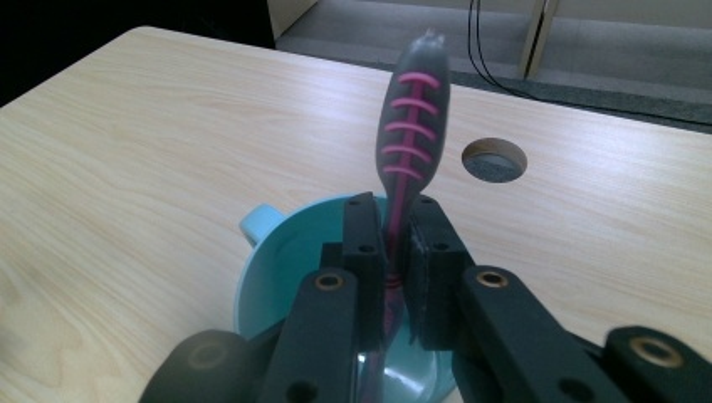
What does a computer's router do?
It forwards data between networks.
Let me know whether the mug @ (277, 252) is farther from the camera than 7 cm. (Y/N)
Y
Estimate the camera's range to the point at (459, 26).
around 165.9 cm
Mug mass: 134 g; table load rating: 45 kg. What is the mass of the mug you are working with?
134 g
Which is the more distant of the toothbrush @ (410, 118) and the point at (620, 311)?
the point at (620, 311)
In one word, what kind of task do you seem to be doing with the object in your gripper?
Placing
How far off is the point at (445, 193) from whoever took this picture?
around 27.7 cm
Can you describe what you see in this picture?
My black gripper is holding a grey and pink toothbrush-like handle over a light blue mug on a light wooden table.
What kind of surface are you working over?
I'm working over a light wood-grain tabletop with a round hole in it.
